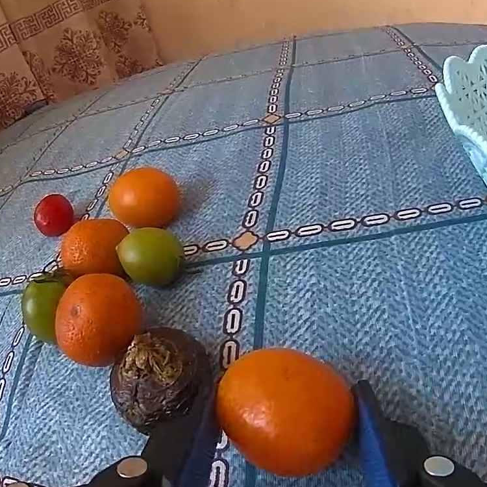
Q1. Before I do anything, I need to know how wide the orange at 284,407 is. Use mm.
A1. approximately 40 millimetres

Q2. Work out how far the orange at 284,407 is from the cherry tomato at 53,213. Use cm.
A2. approximately 21.7 centimetres

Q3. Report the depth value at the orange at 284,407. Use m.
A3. approximately 0.102 metres

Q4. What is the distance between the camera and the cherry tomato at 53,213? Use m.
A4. approximately 0.232 metres

